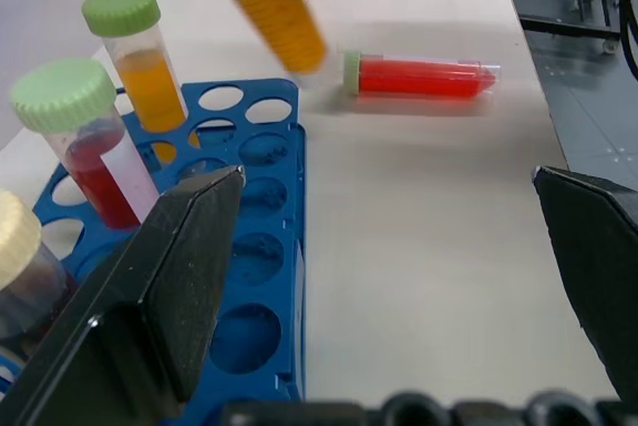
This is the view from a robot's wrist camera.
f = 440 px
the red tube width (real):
2.8 cm
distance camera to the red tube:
32.5 cm
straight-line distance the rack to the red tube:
18.9 cm
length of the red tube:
11.3 cm
